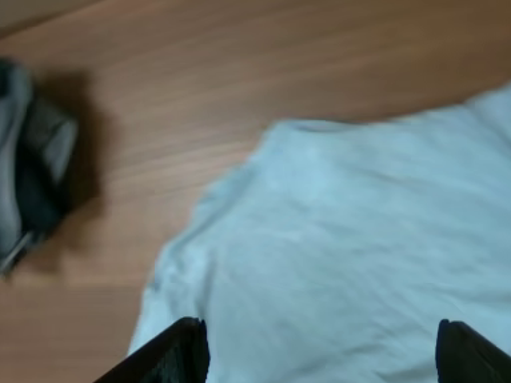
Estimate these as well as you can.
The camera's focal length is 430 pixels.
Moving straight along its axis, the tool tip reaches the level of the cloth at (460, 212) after 25 centimetres.
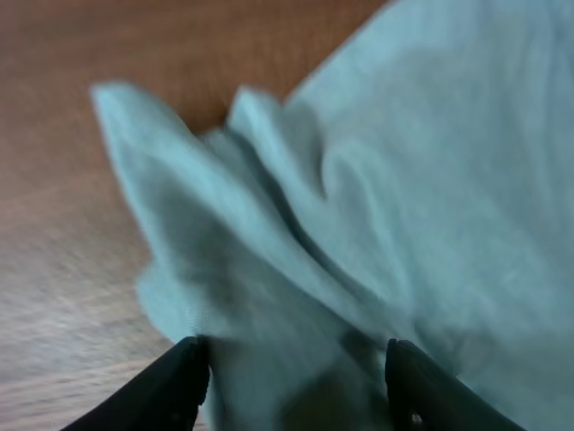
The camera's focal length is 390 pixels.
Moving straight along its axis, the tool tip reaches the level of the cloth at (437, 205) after 3 centimetres.
